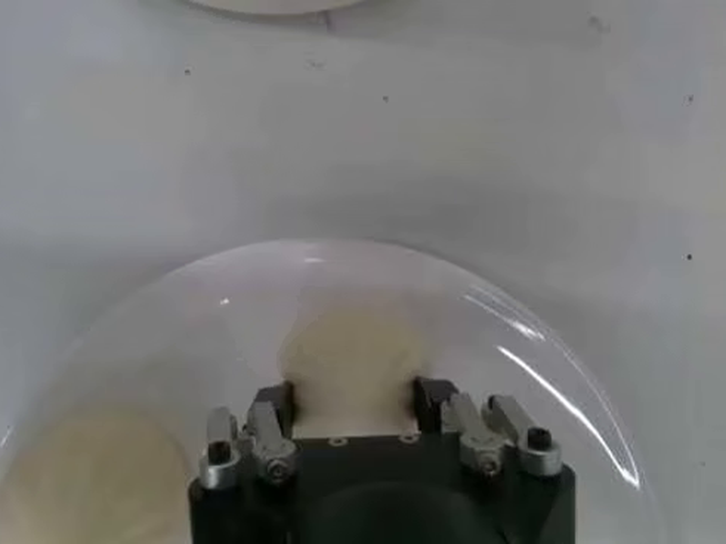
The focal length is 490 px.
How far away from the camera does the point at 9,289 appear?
0.772 feet

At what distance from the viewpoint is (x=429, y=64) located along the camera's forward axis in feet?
0.93

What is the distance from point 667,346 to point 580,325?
0.05 metres

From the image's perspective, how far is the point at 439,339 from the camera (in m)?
0.24

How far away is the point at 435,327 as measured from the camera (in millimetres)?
242

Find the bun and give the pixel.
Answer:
(349, 348)

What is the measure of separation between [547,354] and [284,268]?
0.14 metres

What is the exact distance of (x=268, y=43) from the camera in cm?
27.3

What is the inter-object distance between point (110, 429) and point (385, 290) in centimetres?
14.2

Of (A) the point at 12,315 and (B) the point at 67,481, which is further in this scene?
(A) the point at 12,315

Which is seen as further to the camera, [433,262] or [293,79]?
[293,79]

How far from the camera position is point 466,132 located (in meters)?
0.28

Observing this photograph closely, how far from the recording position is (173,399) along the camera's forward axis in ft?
0.74

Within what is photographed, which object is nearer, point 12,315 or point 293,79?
point 12,315

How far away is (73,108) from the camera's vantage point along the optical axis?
0.831ft

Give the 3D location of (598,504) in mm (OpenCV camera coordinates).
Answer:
(118, 117, 249)

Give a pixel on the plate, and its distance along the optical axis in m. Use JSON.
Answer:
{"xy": [527, 343], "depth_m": 0.246}

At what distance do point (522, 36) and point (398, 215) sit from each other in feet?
0.43

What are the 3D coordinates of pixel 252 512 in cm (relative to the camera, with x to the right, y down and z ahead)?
(-3.1, 6.6, 13.0)
